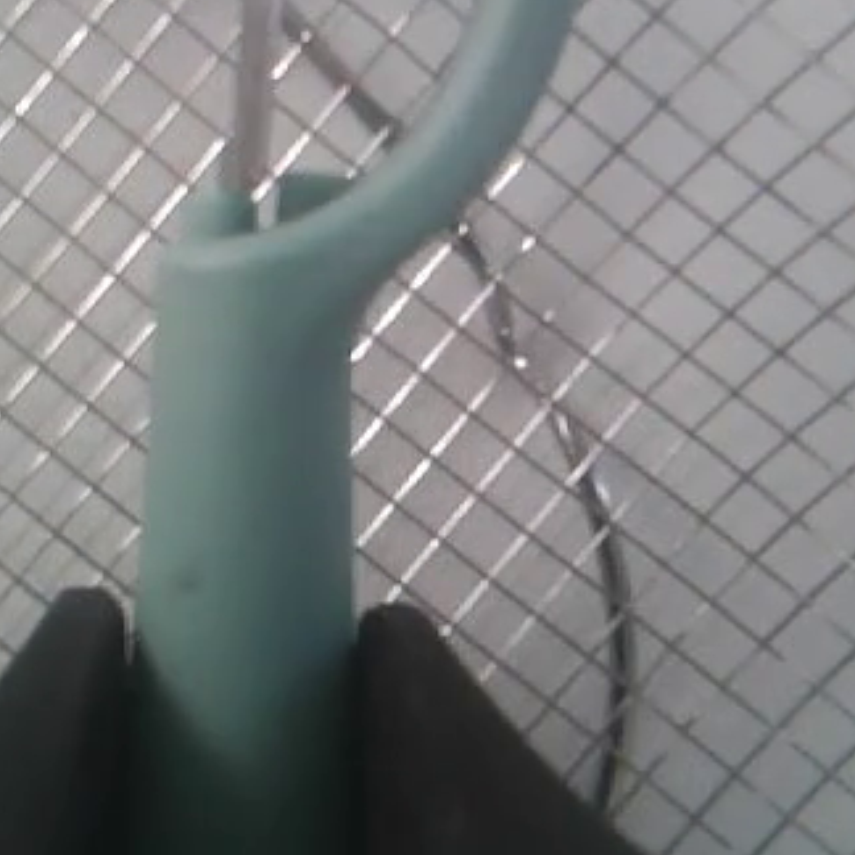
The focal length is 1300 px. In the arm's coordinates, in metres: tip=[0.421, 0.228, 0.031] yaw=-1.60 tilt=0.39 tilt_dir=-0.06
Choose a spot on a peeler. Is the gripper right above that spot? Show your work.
Peeler: at (246, 442)
Going straight down, the gripper lands at: (236, 698)
Error right in the image ≈ 0.000 m
Error up in the image ≈ 0.024 m
Image right, in the arm's axes = (cos(yaw), sin(yaw)) = (cos(-1.60), sin(-1.60)) = (-0.029, -1.000)
Image up, in the arm's axes = (-sin(yaw), cos(yaw)) = (1.000, -0.029)
Move = error right × image right + error up × image up = 0.000 × (-0.029, -1.000) + 0.024 × (1.000, -0.029) = (0.024, -0.001) m
New position = tip + move = (0.421, 0.228) + (0.024, -0.001) = (0.445, 0.227) m
Length of the move = √(0.024² + (-0.001)²) = 0.024 m
Lined up (within 0.02 m)? 0.024 ≥ 0.02, so no
